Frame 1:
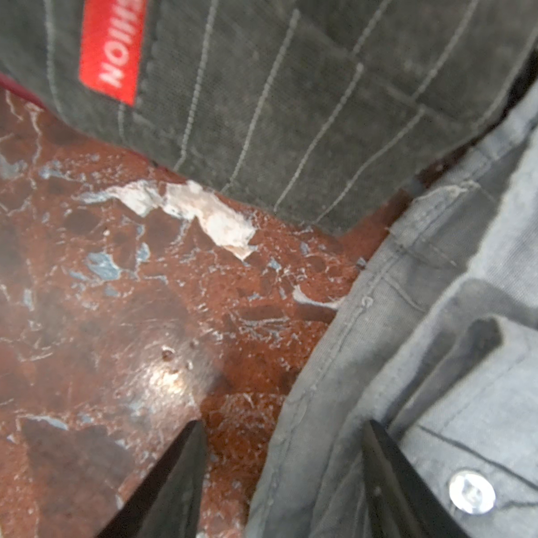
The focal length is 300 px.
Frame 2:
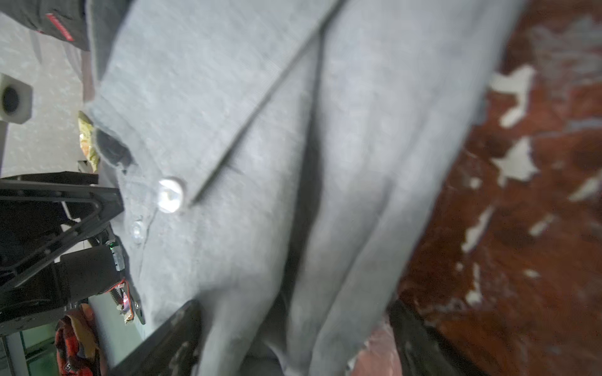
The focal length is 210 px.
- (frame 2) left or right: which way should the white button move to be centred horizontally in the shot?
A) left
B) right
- B) right
